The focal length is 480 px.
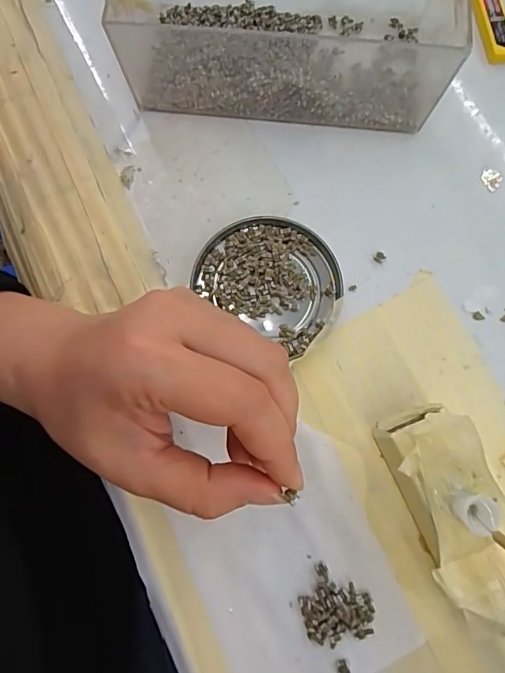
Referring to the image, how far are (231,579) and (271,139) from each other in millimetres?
237

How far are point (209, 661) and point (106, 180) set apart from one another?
9.85 inches

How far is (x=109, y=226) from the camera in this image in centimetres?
26.7

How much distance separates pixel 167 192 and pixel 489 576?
0.797ft

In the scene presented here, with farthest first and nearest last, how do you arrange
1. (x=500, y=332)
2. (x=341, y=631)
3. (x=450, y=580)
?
(x=500, y=332) > (x=341, y=631) > (x=450, y=580)

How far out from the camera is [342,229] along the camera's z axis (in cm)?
27.3

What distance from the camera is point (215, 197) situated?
27.7 centimetres

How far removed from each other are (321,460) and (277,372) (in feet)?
0.311

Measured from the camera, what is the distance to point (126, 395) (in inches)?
6.48

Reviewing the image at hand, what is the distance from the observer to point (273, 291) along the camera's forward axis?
0.860 ft

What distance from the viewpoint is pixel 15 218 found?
271 millimetres

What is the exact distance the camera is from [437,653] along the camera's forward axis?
0.785 ft

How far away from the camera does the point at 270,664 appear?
0.780 feet

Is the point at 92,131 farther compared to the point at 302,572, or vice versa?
the point at 92,131

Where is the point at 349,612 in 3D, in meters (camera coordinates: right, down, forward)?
(0.043, 0.122, 0.238)

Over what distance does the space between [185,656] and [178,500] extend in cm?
10.2

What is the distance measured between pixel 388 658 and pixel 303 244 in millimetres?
200

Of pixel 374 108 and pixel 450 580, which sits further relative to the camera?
pixel 374 108

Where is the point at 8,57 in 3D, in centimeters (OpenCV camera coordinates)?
(-15.7, -18.0, 28.6)

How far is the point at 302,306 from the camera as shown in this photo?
0.865 ft

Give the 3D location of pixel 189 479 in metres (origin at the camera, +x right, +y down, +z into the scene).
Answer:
(-0.023, 0.050, 0.182)

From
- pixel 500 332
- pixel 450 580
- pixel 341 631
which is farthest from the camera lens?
pixel 500 332
